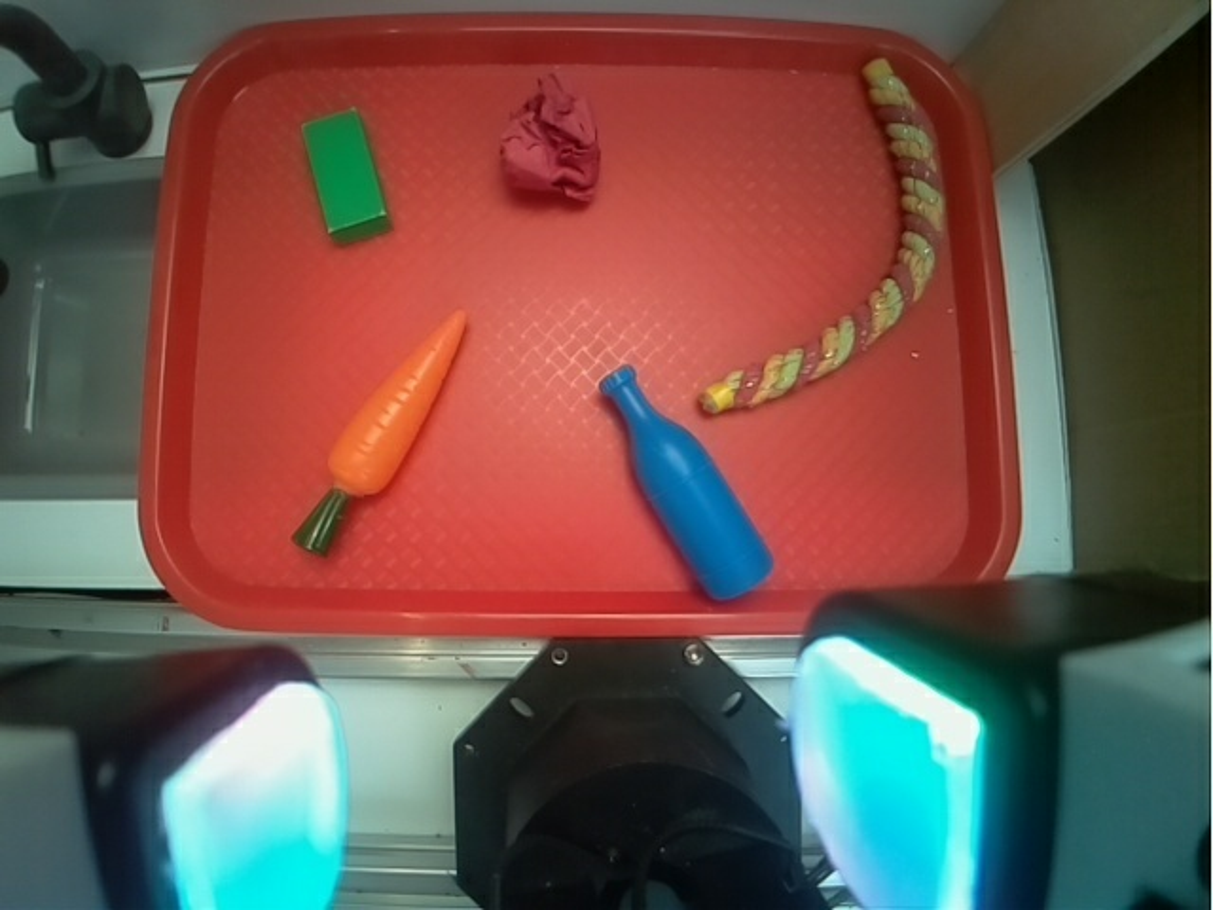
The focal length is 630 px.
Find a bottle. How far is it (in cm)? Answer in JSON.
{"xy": [690, 497], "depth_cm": 28.7}
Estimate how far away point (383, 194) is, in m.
0.327
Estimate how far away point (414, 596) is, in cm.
30.6
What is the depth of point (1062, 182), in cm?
31.4
